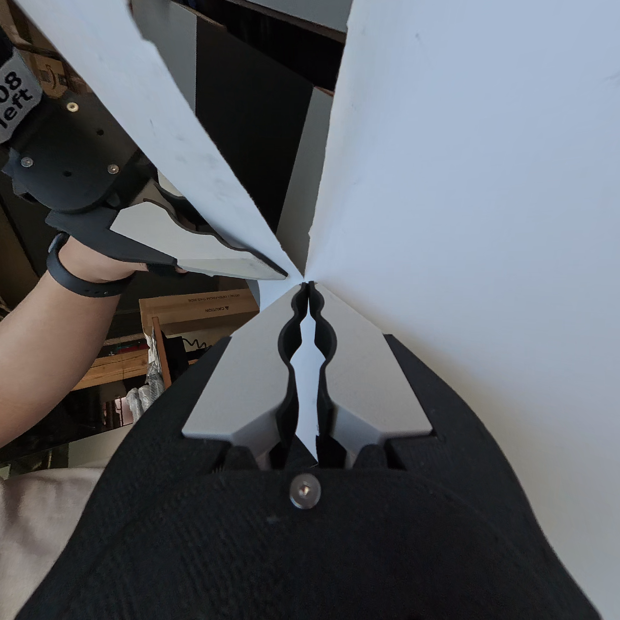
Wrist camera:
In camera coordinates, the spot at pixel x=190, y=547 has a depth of 4.3 centimeters.
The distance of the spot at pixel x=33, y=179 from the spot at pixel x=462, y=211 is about 21.3 centimeters.
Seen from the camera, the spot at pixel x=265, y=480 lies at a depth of 5.2 centimeters.
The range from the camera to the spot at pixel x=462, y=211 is 8.3 centimeters.
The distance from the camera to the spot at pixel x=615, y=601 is 6.5 centimeters.
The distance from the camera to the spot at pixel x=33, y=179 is 14.2 centimeters.
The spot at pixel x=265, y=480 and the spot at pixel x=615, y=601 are 9.4 centimeters apart.
